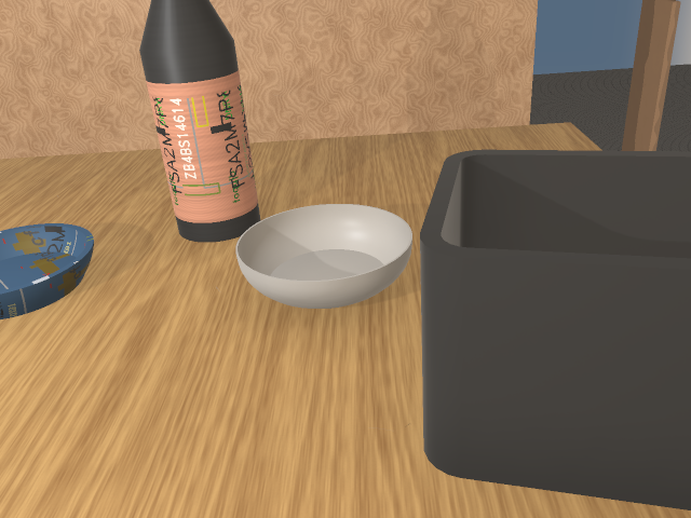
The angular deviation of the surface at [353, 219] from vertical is 17°.
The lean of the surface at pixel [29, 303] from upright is 32°.
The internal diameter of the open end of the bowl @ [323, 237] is 10cm.
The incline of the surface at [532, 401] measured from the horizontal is 90°.
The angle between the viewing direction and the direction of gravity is 63°.
